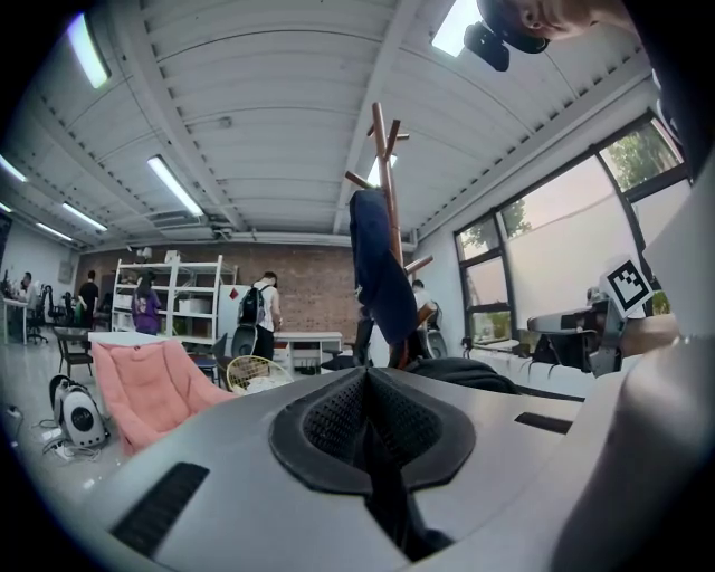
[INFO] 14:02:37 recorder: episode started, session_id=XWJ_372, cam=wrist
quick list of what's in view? gripper, coat stand, dark blue cloth, pink chair, white shelves, people, windows, ceiling lights
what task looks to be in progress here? Possibly handling the dark blue fabric on the wooden stand, but the gripper isn't clearly holding anything.
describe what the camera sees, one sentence A fisheye view over a gripper into a workshop-like room, with furniture, a wooden coat stand holding dark blue fabric, and several people in the background.
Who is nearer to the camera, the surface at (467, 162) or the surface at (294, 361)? surface at (467, 162)
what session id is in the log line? XWJ_372
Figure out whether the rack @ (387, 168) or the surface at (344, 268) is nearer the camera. rack @ (387, 168)
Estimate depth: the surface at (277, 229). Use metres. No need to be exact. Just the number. 3.3
